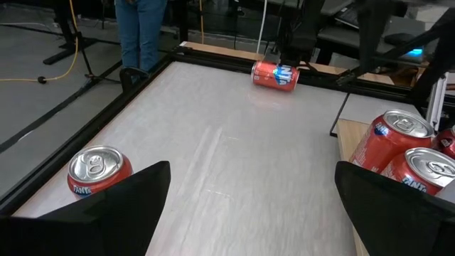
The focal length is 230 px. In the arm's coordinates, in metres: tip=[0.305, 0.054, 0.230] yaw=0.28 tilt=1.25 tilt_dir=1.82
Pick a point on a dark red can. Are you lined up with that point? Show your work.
Dark red can: at (443, 143)
Spot straight below the gripper: below the image
Gap right in the image ≈ 0.251 m
Gap up in the image ≈ 0.130 m
Image right, in the arm's axes = (cos(yaw), sin(yaw)) = (cos(0.28), sin(0.28)) = (0.961, 0.276)
Image up, in the arm's axes = (-sin(yaw), cos(yaw)) = (-0.276, 0.961)
Move = gap right × image right + gap up × image up = 0.251 × (0.961, 0.276) + 0.130 × (-0.276, 0.961) = (0.205, 0.194) m
New position = tip + move = (0.305, 0.054) + (0.205, 0.194) = (0.510, 0.248) m
Length of the move = √(0.205² + 0.194²) = 0.282 m
Lined up (within 0.02 m)? 0.282 ≥ 0.02, so no
